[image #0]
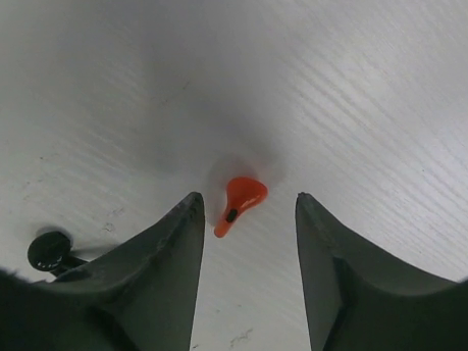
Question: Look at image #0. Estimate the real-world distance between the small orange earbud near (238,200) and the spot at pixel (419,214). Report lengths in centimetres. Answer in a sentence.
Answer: The 3D distance between the small orange earbud near (238,200) and the spot at pixel (419,214) comes to 8.6 centimetres.

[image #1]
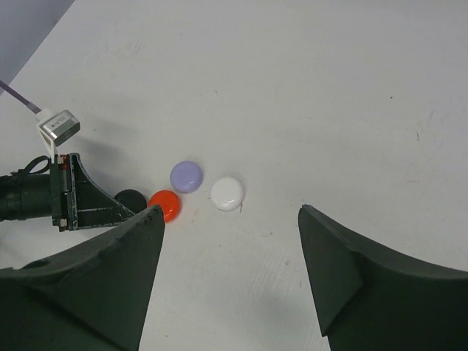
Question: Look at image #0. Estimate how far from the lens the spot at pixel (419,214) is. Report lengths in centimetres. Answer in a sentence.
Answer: The depth of the spot at pixel (419,214) is 17.9 centimetres.

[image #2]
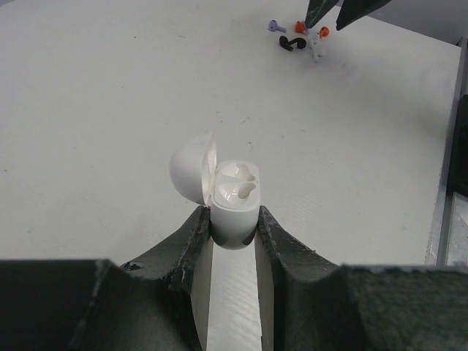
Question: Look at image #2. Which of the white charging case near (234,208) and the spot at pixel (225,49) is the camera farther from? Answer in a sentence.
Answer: Of the pair the white charging case near (234,208) and the spot at pixel (225,49), the one farther out is the spot at pixel (225,49).

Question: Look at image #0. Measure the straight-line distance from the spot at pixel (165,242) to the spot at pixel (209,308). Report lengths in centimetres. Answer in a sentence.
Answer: Going straight from the spot at pixel (165,242) to the spot at pixel (209,308) covers 11.8 centimetres.

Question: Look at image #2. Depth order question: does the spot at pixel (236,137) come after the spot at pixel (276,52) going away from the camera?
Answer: no

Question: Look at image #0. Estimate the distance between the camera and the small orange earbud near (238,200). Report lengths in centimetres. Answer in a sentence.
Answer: The camera sees the small orange earbud near (238,200) at a depth of 16.1 centimetres.

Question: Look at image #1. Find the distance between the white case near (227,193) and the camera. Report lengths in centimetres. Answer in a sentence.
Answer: Along the camera's viewing axis, the white case near (227,193) is 40.3 centimetres out.

